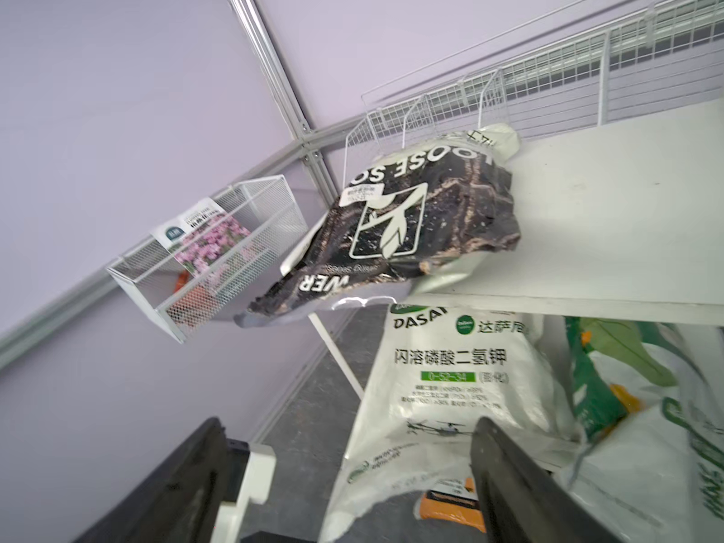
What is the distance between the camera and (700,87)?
0.356m

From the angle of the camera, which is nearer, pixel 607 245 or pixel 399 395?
pixel 607 245

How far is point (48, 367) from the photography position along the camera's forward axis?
399 millimetres

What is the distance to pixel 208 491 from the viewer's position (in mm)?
85

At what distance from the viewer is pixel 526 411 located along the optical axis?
25.1 cm

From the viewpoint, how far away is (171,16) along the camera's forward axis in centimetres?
50.2

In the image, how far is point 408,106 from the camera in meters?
0.521

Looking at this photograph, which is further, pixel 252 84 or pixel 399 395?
pixel 252 84

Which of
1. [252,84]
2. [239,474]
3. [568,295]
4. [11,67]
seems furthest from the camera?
[252,84]

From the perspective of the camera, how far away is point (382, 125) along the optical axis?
57.1cm

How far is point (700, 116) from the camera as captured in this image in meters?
0.229

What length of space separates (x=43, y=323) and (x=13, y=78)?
30.3 cm

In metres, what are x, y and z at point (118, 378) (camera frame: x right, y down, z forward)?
(-0.386, 0.157, 0.461)

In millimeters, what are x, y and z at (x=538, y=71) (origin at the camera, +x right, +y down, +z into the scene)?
(235, -251, 418)

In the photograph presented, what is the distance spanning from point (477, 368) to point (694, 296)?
0.164 metres

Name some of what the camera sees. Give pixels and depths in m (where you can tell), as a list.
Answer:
- green ring logo [674, 412]
- white fertilizer bag [448, 375]: 0.289 m

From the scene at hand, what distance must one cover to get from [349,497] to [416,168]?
0.784 ft

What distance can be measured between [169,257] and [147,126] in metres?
0.210
